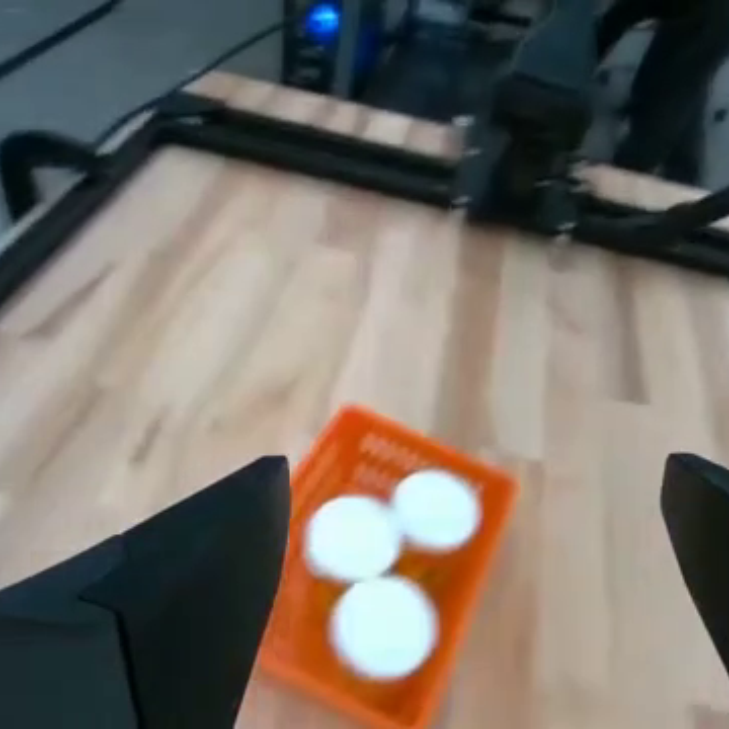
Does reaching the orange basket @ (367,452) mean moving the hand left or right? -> Left.
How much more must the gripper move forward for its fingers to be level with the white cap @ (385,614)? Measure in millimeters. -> 141 mm.
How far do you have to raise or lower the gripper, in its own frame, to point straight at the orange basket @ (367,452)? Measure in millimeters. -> 126 mm down.
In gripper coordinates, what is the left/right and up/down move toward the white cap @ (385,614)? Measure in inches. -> 1.1 in left, then 5.8 in down.
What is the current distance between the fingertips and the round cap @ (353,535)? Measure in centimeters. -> 22.0 cm.
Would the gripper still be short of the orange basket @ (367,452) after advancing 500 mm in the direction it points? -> No.
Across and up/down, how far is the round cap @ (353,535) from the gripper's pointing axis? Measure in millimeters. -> 45 mm left, then 127 mm down.
